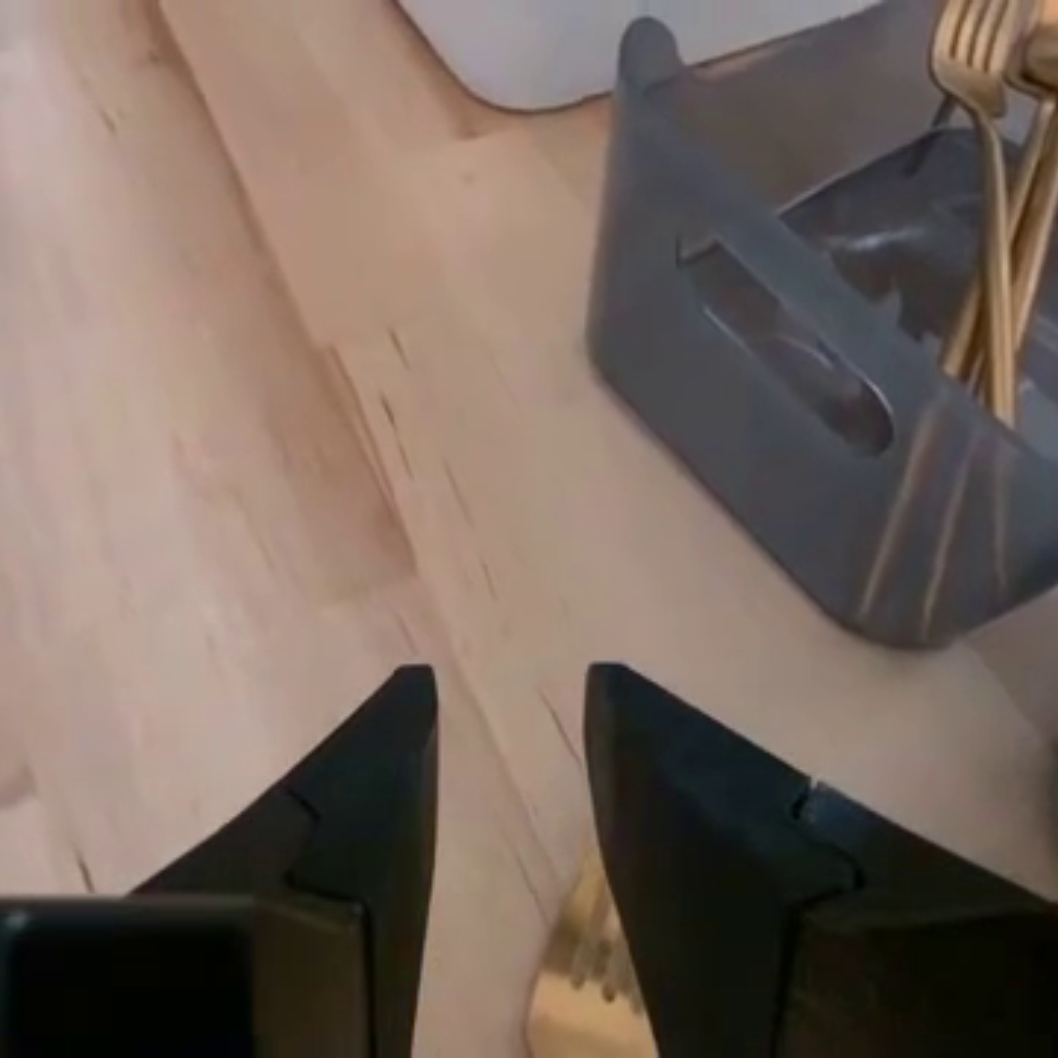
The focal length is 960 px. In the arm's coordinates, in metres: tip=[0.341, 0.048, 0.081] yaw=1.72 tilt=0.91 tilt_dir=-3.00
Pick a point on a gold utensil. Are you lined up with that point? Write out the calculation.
Gold utensil: pixel (571, 985)
Going straight down, the gripper lands at: (481, 877)
Offset right in the picture ≈ 0.016 m
Offset up in the picture ≈ -0.021 m
Picture right, in the arm's axes = (cos(yaw), sin(yaw)) = (cos(1.72), sin(1.72)) = (-0.149, 0.989)
Picture up, in the arm's axes = (-sin(yaw), cos(yaw)) = (-0.989, -0.149)
Move = offset right · picture right + offset up · picture up = 0.016 · (-0.149, 0.989) + (-0.021) · (-0.989, -0.149) = (0.018, 0.019) m
Goal = tip + move = (0.341, 0.048) + (0.018, 0.019) = (0.359, 0.067) m
Distance to move = √(0.018² + 0.019²) = 0.026 m
Lined up (within 0.02 m)? 0.026 ≥ 0.02, so no
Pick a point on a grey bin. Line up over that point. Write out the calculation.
Grey bin: pixel (883, 442)
Going straight down, the gripper lands at: (481, 877)
Offset right in the picture ≈ 0.080 m
Offset up in the picture ≈ 0.073 m
Picture right, in the arm's axes = (cos(yaw), sin(yaw)) = (cos(1.72), sin(1.72)) = (-0.149, 0.989)
Picture up, in the arm's axes = (-sin(yaw), cos(yaw)) = (-0.989, -0.149)
Move = offset right · picture right + offset up · picture up = 0.080 · (-0.149, 0.989) + 0.073 · (-0.989, -0.149) = (-0.084, 0.068) m
Goal = tip + move = (0.341, 0.048) + (-0.084, 0.068) = (0.257, 0.116) m
Distance to move = √((-0.084)² + 0.068²) = 0.108 m
Lined up already (within 0.02 m)? 0.108 ≥ 0.02, so no
